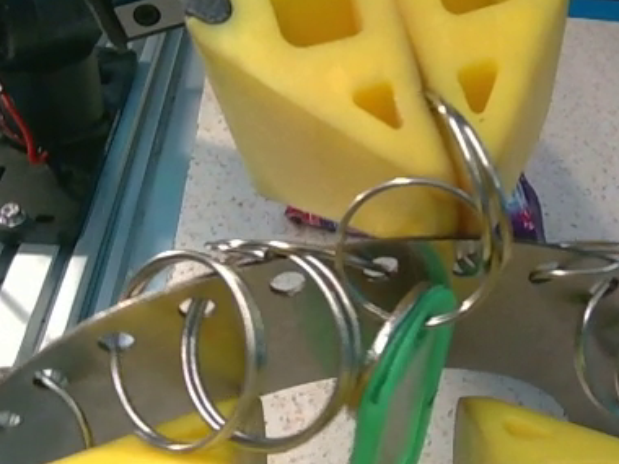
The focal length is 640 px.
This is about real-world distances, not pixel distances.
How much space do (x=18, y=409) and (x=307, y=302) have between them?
4.2cm

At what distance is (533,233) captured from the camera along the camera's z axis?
15.09 inches

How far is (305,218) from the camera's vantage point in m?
0.387

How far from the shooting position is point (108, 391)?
0.281 ft

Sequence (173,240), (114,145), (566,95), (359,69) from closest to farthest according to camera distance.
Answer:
1. (359,69)
2. (173,240)
3. (114,145)
4. (566,95)

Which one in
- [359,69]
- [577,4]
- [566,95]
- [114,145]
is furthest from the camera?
[577,4]

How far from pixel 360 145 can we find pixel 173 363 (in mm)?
37

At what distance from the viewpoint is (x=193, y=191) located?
0.411 meters

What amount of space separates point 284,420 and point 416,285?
9.60 inches

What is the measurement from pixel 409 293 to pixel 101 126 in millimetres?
380

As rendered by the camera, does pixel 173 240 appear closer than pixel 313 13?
No

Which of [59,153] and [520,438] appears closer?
[520,438]

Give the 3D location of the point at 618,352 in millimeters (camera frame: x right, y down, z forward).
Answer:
(44, 17, 88)

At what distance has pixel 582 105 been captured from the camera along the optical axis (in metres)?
0.519

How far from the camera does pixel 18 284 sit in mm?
349

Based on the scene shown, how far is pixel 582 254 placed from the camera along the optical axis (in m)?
0.080

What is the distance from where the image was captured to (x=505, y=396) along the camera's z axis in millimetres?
322

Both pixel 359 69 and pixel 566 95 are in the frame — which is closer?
pixel 359 69

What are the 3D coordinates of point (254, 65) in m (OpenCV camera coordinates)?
(-0.006, -0.019, 0.074)

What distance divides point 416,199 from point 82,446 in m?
0.057

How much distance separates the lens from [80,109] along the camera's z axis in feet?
1.297

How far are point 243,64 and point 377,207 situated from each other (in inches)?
0.93

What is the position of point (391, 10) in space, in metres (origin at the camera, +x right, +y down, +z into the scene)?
(0.010, -0.027, 0.075)
